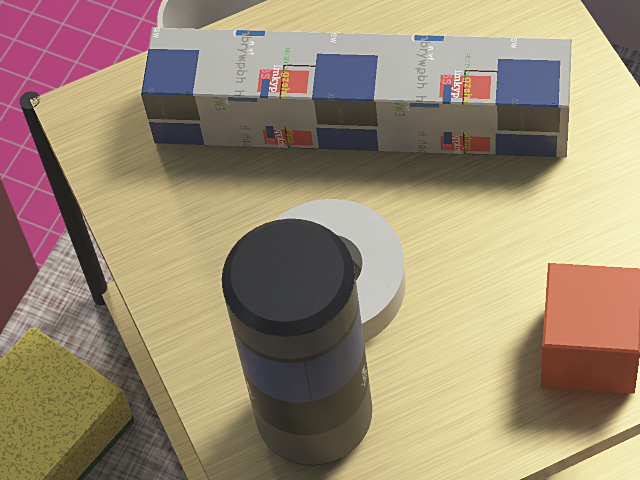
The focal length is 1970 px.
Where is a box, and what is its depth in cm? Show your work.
Pixel: (359, 91)
Edge pixels: (143, 83), (569, 98)
Span in the image = √((569 - 143)² + (98 - 83)²) = 426 px
Actual span ≈ 20.1 cm
Distance = focal length · actual span / span in the image = 1970 · 20.1 / 426 = 93.0 cm
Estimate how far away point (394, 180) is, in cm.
95.1
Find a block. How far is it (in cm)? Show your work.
Pixel: (591, 328)
Edge pixels: (588, 390), (596, 266)
Span in the image = √((596 - 588)² + (390 - 266)²) = 124 px
Actual span ≈ 5.7 cm
Distance = focal length · actual span / span in the image = 1970 · 5.7 / 124 = 90.6 cm
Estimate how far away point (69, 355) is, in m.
1.112
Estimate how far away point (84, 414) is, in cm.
109.2
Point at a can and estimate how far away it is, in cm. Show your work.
Pixel: (300, 339)
Edge pixels: (239, 357), (361, 326)
Span in the image = √((361 - 239)² + (357 - 326)²) = 126 px
Actual span ≈ 5.2 cm
Distance = focal length · actual span / span in the image = 1970 · 5.2 / 126 = 81.3 cm
